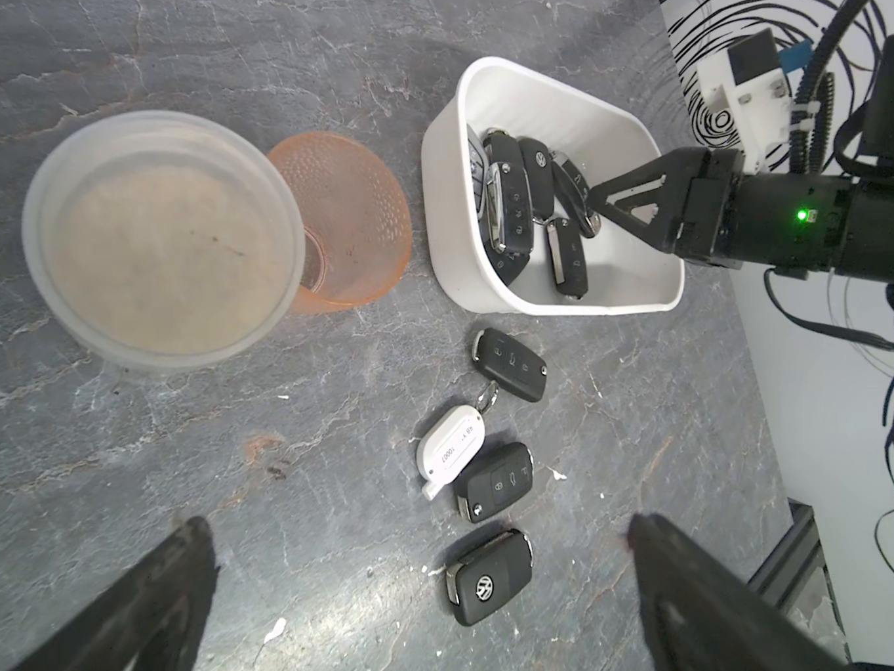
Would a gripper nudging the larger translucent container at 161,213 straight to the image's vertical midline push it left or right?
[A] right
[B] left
A
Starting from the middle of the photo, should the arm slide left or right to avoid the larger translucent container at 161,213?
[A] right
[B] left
A
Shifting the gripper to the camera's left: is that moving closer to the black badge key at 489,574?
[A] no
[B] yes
A
